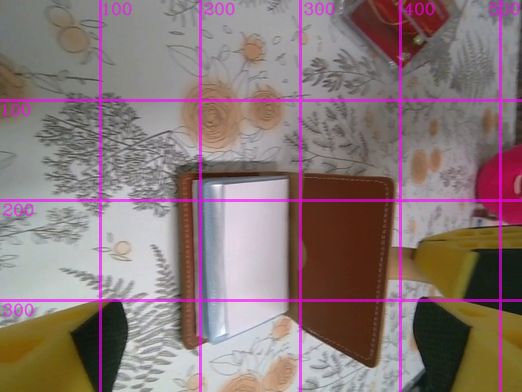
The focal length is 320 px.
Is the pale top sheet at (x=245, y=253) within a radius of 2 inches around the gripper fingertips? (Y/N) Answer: N
